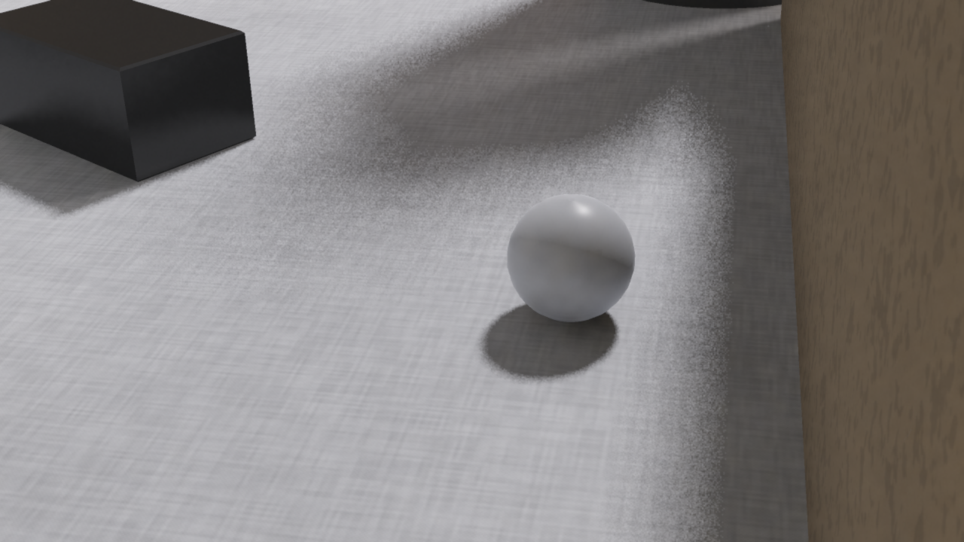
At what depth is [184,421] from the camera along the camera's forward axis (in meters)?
0.23

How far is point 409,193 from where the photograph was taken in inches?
12.30

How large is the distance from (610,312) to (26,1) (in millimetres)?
310

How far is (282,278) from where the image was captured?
0.27 metres

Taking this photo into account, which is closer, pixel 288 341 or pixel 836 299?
pixel 836 299

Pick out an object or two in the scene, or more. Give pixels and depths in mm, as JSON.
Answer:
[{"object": "ball", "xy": [571, 257], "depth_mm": 239}]

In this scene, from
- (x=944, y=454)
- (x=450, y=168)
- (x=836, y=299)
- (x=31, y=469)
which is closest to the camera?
(x=944, y=454)

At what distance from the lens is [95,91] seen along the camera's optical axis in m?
0.32

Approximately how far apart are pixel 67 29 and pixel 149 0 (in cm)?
14.0

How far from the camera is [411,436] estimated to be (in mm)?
221

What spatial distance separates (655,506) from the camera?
0.20 metres

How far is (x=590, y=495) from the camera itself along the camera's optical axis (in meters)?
0.21

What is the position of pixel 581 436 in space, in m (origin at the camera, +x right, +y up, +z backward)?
(0.017, -0.029, -0.220)

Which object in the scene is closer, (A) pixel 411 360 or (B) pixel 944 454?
(B) pixel 944 454

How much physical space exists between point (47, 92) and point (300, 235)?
3.62 inches

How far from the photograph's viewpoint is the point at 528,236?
0.24 m

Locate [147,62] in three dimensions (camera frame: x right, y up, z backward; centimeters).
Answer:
(-8.2, 5.1, -31.2)
